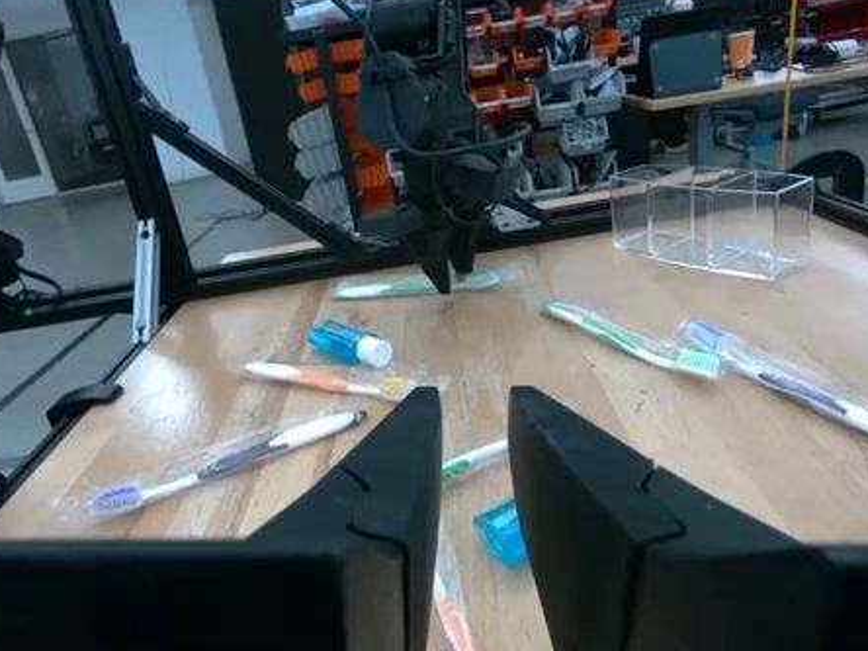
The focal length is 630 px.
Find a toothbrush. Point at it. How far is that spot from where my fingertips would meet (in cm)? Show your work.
Where the fingertips would meet: at (474, 410), depth ≈ 10.9 cm
Toothbrush: at (124, 497), depth ≈ 39.7 cm
Ahead = object depth − fingertip depth = 39.7 − 10.9 = 28.8 cm
Right of the fingertips ≈ -19.3 cm
Down from the fingertips ≈ 10.4 cm
Total distance = √(ahead² + right² + down²) = √(28.8² + (-19.3)² + 10.4²) = 36.2 cm
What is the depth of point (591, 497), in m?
0.07
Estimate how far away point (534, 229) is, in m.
0.74
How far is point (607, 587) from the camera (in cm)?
6.6
